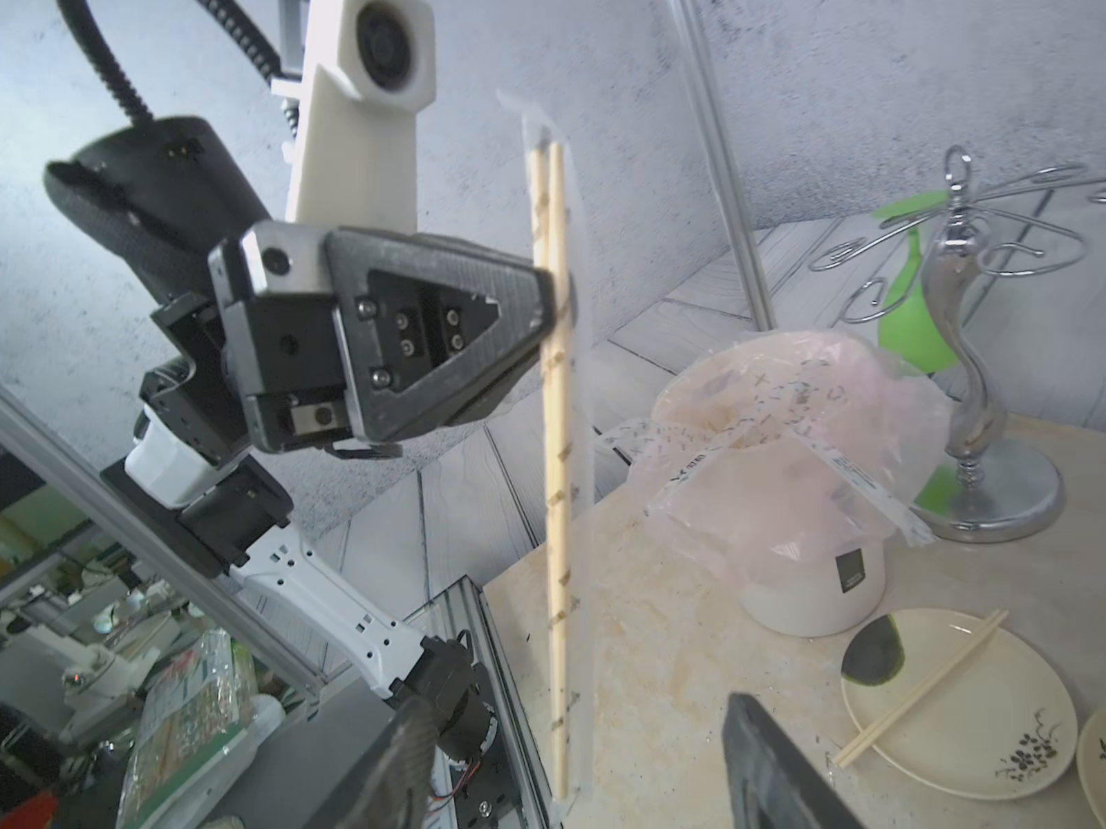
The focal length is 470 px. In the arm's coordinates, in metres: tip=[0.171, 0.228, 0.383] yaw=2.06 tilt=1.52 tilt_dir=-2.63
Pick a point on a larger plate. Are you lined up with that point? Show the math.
Larger plate: at (983, 740)
Going straight down, the gripper lands: below the picture
Offset right in the picture ≈ 0.159 m
Offset up in the picture ≈ 0.144 m
Picture right, in the arm's axes = (cos(yaw), sin(yaw)) = (cos(2.06), sin(2.06)) = (-0.470, 0.883)
Picture up, in the arm's axes = (-sin(yaw), cos(yaw)) = (-0.883, -0.470)
Move = offset right × picture right + offset up × picture up = 0.159 × (-0.470, 0.883) + 0.144 × (-0.883, -0.470) = (-0.202, 0.073) m
New position = tip + move = (0.171, 0.228) + (-0.202, 0.073) = (-0.031, 0.301) m
Distance to move = √((-0.202)² + 0.073²) = 0.215 m
Lined up (within 0.02 m)? 0.215 ≥ 0.02, so no
